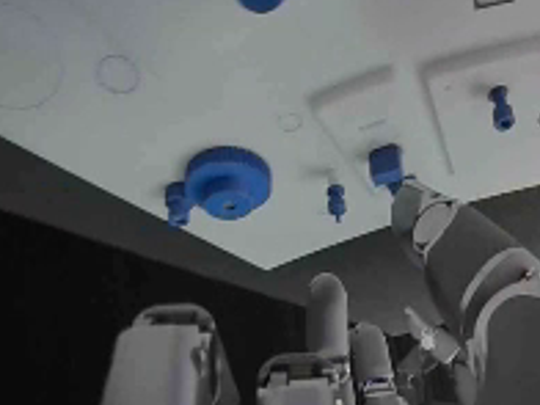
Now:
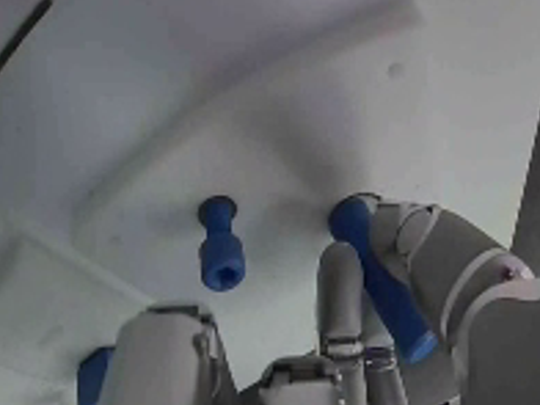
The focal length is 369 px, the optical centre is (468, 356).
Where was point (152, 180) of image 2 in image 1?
[482, 68]
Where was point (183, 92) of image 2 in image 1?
[510, 37]
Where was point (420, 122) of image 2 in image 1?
out of view
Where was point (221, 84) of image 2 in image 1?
[527, 40]
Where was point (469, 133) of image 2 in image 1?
out of view
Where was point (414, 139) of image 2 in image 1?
out of view
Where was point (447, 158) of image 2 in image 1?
out of view
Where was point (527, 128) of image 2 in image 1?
out of view
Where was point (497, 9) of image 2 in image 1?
out of view
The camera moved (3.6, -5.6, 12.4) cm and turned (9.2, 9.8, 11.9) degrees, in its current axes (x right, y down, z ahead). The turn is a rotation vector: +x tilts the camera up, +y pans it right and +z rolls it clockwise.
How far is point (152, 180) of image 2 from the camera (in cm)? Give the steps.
In image 1: (482, 68)
Lens distortion: too large to triangulate
Depth by eye ≈ 7.3 cm
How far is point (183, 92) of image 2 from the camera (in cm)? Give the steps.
In image 1: (510, 37)
Lens distortion: too large to triangulate
Depth by eye ≈ 6.5 cm
